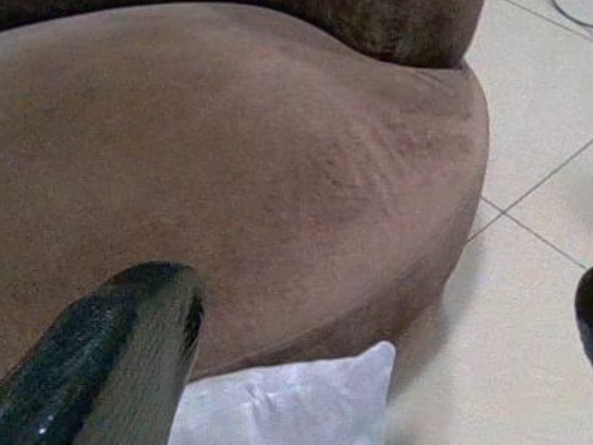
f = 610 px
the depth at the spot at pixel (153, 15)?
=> 74.1cm
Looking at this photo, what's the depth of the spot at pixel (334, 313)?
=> 49.7cm
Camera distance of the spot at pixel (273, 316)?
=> 47.7cm
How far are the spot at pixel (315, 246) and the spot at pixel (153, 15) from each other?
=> 40.3cm
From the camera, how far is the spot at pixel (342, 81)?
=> 62.8cm
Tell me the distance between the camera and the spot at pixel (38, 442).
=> 5.9cm
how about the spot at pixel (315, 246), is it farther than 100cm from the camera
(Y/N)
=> N
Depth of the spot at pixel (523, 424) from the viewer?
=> 77.3cm
